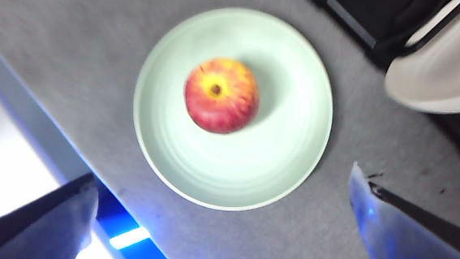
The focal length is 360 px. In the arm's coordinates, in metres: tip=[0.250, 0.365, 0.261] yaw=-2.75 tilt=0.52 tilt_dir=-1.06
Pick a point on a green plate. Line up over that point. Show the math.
Green plate: pixel (245, 169)
Going straight down, the gripper lands at: (240, 172)
Gap right in the picture ≈ 0.006 m
Gap up in the picture ≈ 0.003 m
Picture right, in the arm's axes = (cos(yaw), sin(yaw)) = (cos(-2.75), sin(-2.75)) = (-0.924, -0.382)
Picture up, in the arm's axes = (-sin(yaw), cos(yaw)) = (0.382, -0.924)
Move = gap right × picture right + gap up × picture up = 0.006 × (-0.924, -0.382) + 0.003 × (0.382, -0.924) = (-0.004, -0.005) m
New position = tip + move = (0.250, 0.365) + (-0.004, -0.005) = (0.246, 0.360) m
Distance to move = √((-0.004)² + (-0.005)²) = 0.006 m
Lined up before the move (within 0.02 m)? 0.006 < 0.02, so yes
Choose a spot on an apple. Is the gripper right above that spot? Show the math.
Apple: pixel (221, 89)
Going straight down, the gripper lands at: (240, 172)
Gap right in the picture ≈ -0.015 m
Gap up in the picture ≈ 0.073 m
Picture right, in the arm's axes = (cos(yaw), sin(yaw)) = (cos(-2.75), sin(-2.75)) = (-0.924, -0.382)
Picture up, in the arm's axes = (-sin(yaw), cos(yaw)) = (0.382, -0.924)
Move = gap right × picture right + gap up × picture up = -0.015 × (-0.924, -0.382) + 0.073 × (0.382, -0.924) = (0.042, -0.062) m
New position = tip + move = (0.250, 0.365) + (0.042, -0.062) = (0.292, 0.303) m
Distance to move = √(0.042² + (-0.062)²) = 0.075 m
Lined up (within 0.02 m)? 0.075 ≥ 0.02, so no
